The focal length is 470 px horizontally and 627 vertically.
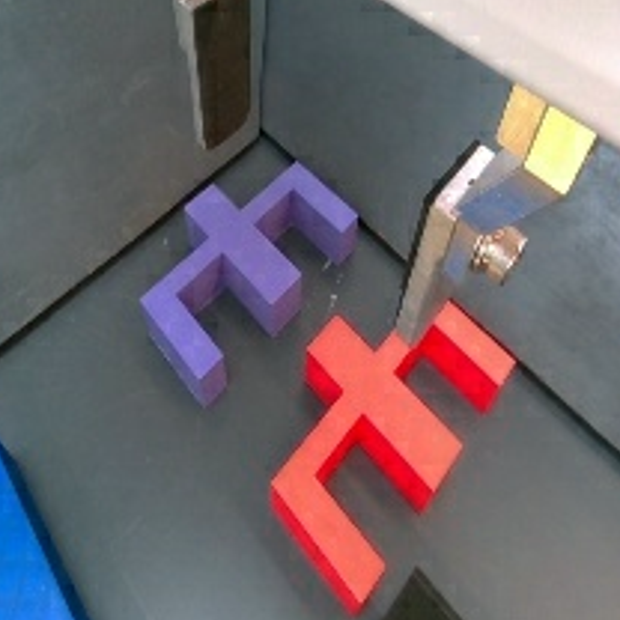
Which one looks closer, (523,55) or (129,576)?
(523,55)

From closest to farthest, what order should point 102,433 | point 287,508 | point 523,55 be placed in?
point 523,55 < point 287,508 < point 102,433

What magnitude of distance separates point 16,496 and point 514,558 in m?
0.28

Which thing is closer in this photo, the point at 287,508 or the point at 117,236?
the point at 287,508

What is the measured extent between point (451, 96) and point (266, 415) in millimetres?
223

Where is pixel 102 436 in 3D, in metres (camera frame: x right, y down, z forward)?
(-0.137, 0.063, 0.300)

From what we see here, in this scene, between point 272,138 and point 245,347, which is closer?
point 245,347

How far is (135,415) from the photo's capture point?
30.8 cm

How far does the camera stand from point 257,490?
0.955ft

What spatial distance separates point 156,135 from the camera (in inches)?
14.76

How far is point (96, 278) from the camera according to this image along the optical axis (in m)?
0.36

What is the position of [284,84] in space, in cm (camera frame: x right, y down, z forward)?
(-2.3, -15.4, 42.3)

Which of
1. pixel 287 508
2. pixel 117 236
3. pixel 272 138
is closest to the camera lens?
pixel 287 508

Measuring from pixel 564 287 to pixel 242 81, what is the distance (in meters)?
0.25

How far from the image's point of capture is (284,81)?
1.386 ft

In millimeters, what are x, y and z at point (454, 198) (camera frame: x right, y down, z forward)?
(36, -21, 117)

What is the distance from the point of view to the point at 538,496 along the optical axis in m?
0.30

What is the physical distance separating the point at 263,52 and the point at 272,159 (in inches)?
3.05

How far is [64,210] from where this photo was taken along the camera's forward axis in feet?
1.10

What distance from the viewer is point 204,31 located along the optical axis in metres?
0.15

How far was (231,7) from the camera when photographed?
157 millimetres

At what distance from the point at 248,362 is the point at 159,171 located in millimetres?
148

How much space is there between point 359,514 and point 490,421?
0.341ft
